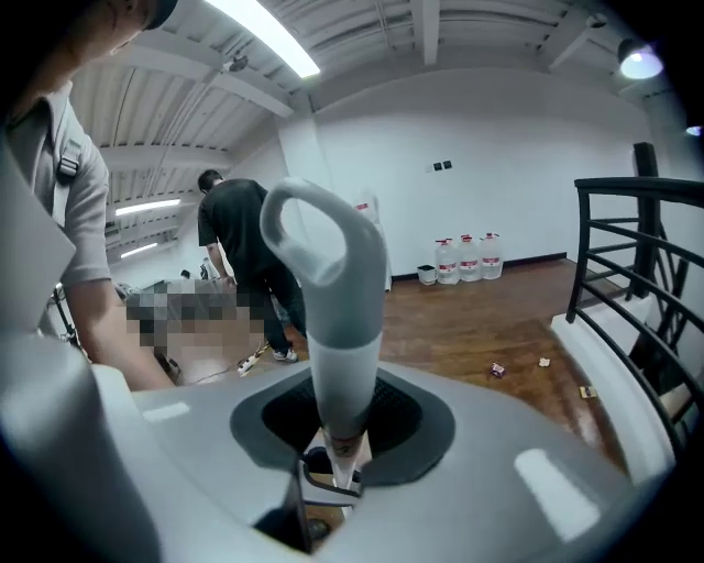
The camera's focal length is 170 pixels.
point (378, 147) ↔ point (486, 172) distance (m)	1.4
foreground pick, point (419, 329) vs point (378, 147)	point (419, 329)
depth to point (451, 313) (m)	1.3
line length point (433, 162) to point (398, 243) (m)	1.1
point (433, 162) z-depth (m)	1.6
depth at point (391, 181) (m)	1.9
